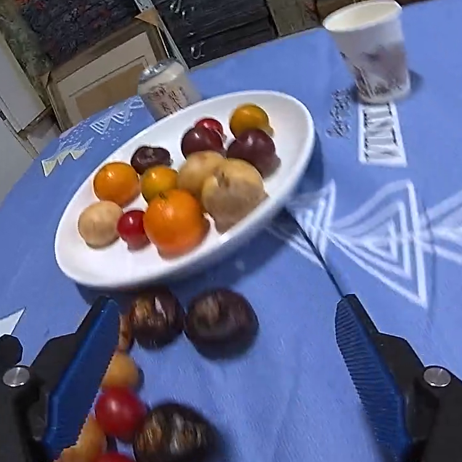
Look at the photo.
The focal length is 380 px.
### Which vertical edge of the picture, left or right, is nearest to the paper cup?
Right

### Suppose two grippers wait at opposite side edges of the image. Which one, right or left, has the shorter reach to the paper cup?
Right

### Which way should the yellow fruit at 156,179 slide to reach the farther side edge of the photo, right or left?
Right

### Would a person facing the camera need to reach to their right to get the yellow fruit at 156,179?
Yes

